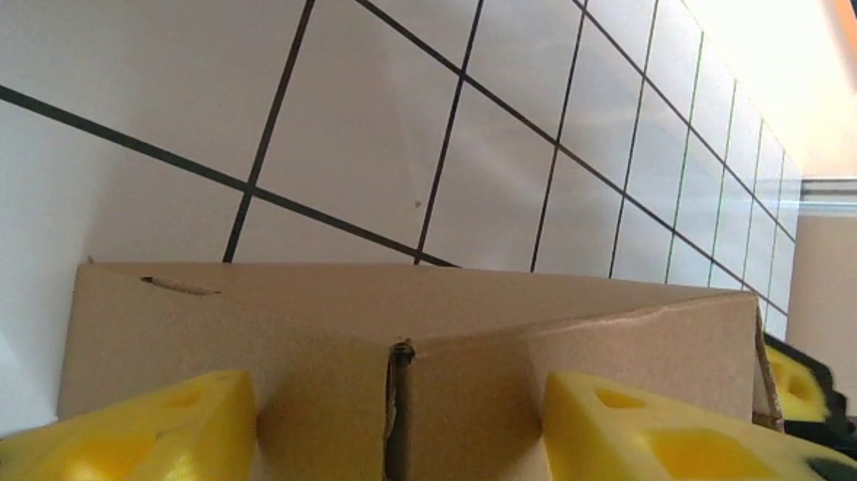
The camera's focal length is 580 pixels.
**Question:** If the end effector wanted to touch the cardboard seen at (398,376), how should it shift along each of its own axes? Give it in millimeters. No need to be exact.
**Answer:** It needs 0 millimetres right, 18 millimetres up and 14 millimetres back.

